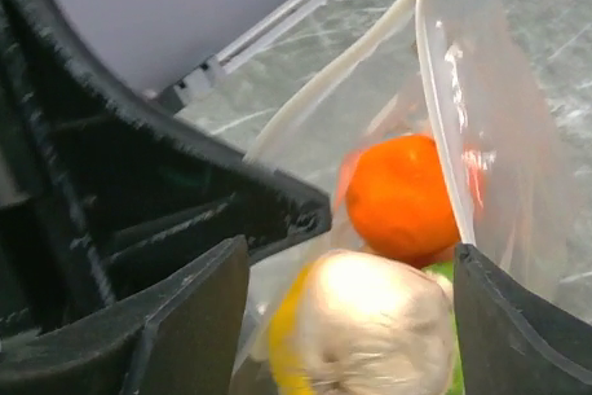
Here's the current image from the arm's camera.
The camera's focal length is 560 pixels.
Say whether the garlic bulb at pixel <372, 321> is less than 60 mm from the pincer tips. no
